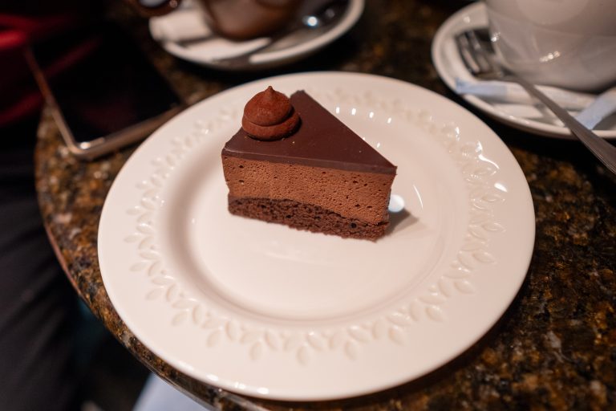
<question>I'd like to know the width of the piped chocolate rosette. (Unit: centimetres) Roughly is fine. Tell me briefly.</question>
<answer>The piped chocolate rosette: about 3 centimetres.</answer>
<question>I'd like to know the width of the small white dish at pixel (317, 278). (Unit: centimetres) Roughly is fine. Tell me briefly.</question>
<answer>The small white dish at pixel (317, 278): about 20 centimetres.</answer>
<question>I'd like to know the width of the slice of chocolate cake. (Unit: centimetres) Roughly is fine. Tell me briefly.</question>
<answer>The slice of chocolate cake: about 6 centimetres.</answer>
<question>How far back from the lens is the slice of chocolate cake (centimetres)? Roughly is fine. Tell me briefly.</question>
<answer>Roughly 32 centimetres from the viewpoint.</answer>
<question>How far does the small white dish at pixel (317, 278) sit from the slice of chocolate cake at pixel (305, 169) (centimetres)? Roughly is fine. Tell me briefly.</question>
<answer>Best guess: 5 centimetres.</answer>
